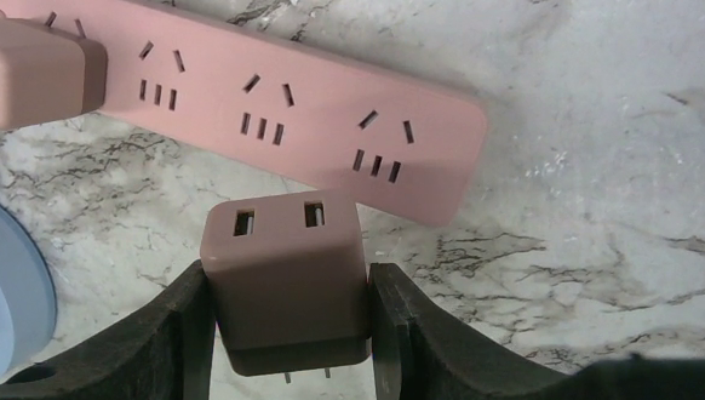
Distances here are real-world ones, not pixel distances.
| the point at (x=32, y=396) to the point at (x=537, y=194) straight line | 17.6cm |
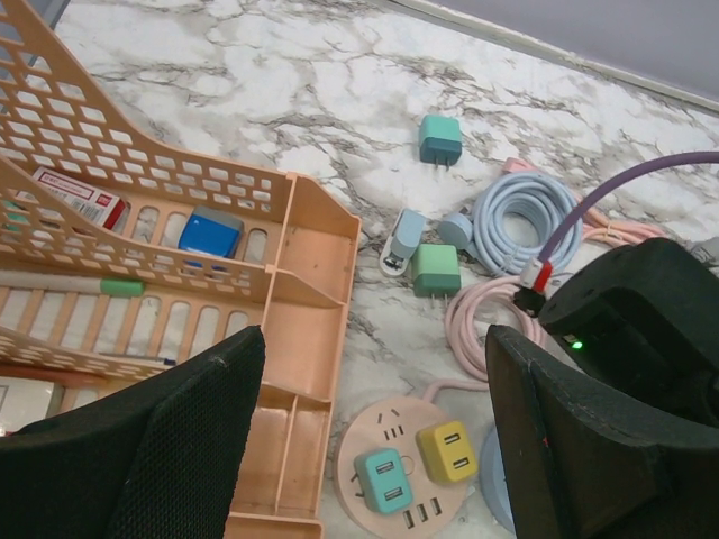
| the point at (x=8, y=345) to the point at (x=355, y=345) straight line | 24.6cm |
